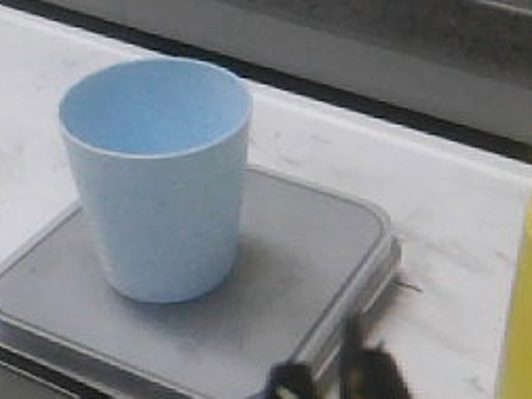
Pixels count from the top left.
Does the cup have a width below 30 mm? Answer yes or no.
no
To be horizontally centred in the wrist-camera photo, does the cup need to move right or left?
right
